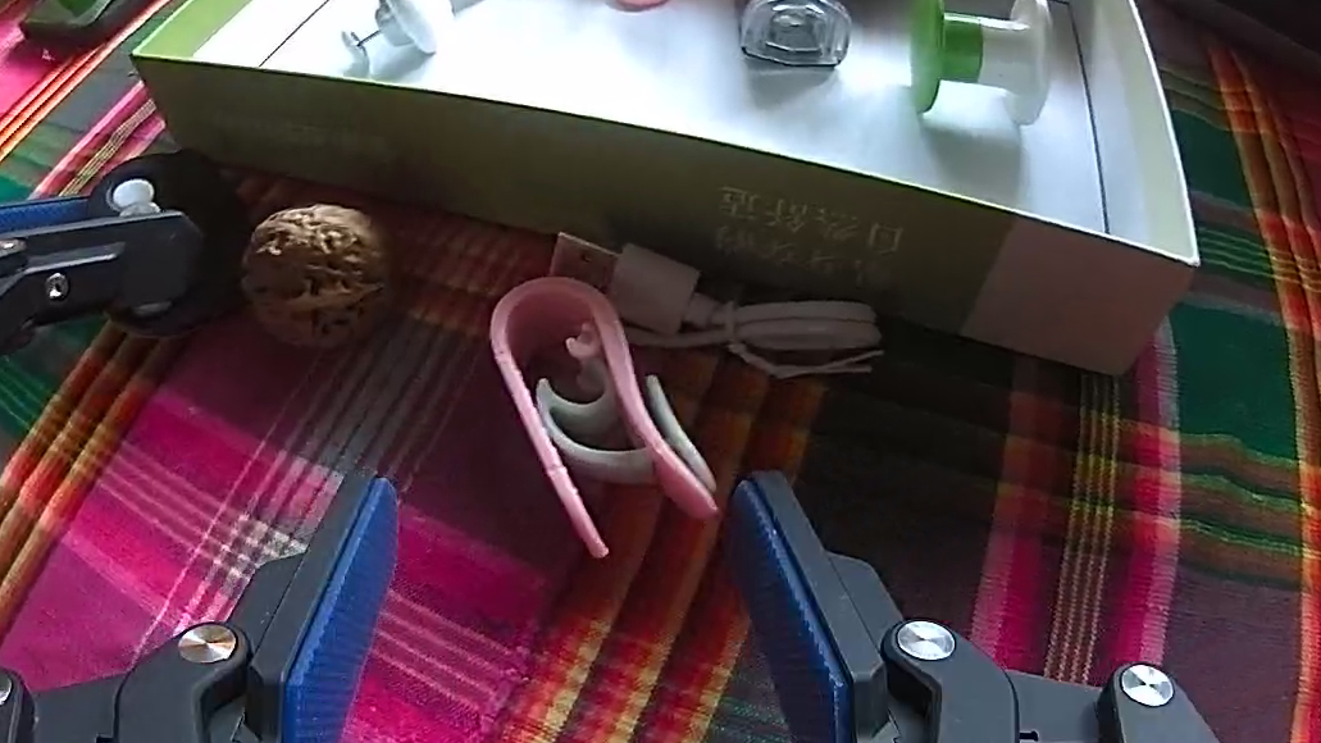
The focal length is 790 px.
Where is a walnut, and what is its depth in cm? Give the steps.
Location: (317, 267)
Edges: (318, 205), (318, 349)
Apparent size = 349 - 205 = 144 px
Real size ≈ 2.7 cm
Depth = focal length * real size / apparent size = 790 * 2.7 / 144 = 14.8 cm
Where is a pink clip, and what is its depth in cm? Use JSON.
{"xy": [551, 313], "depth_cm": 13.3}
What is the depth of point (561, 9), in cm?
22.1
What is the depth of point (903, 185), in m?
0.12
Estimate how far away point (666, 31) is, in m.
0.21
